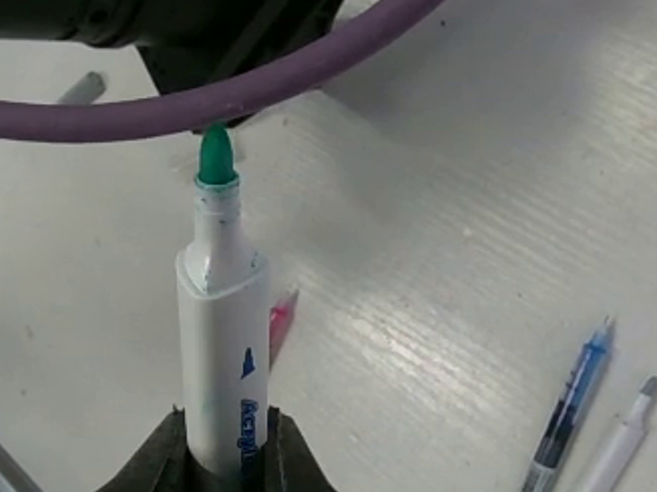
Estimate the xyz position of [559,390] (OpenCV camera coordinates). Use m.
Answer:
(0.095, 0.060, 0.330)

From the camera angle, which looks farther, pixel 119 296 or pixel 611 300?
pixel 119 296

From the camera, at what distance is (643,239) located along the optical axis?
0.317 meters

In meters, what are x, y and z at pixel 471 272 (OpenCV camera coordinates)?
(0.061, 0.012, 0.350)

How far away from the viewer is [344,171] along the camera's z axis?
38.2 cm

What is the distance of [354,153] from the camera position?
0.380 meters

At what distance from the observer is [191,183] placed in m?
0.428

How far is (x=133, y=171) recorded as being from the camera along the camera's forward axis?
0.448m

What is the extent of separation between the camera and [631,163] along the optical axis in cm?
32.1

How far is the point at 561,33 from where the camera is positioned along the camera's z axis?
33.6 centimetres

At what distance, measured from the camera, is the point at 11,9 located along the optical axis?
8.53 inches

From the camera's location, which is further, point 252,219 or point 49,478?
point 49,478

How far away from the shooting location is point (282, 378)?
1.298 ft

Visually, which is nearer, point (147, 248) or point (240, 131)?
point (240, 131)

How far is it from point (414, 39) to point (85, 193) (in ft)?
0.709

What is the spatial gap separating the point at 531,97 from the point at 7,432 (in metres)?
0.384

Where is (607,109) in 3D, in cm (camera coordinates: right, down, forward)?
(10.9, -5.3, 32.6)

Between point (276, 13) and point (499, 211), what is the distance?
0.131 metres

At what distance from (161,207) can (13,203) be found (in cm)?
12.8

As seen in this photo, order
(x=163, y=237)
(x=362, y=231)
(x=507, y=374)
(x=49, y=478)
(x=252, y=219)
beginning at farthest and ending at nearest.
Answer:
(x=49, y=478) → (x=163, y=237) → (x=252, y=219) → (x=362, y=231) → (x=507, y=374)

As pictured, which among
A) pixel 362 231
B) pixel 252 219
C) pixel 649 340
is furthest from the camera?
pixel 252 219

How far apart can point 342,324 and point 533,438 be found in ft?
0.334

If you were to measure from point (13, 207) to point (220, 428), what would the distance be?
0.433 meters
